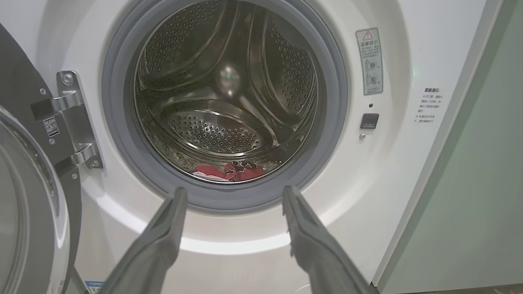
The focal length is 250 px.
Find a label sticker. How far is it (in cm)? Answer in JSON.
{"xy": [368, 38], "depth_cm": 29.4}
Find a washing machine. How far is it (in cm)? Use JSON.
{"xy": [228, 95], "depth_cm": 39.4}
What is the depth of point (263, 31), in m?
0.329
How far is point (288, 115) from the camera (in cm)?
39.2
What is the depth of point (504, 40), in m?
0.281
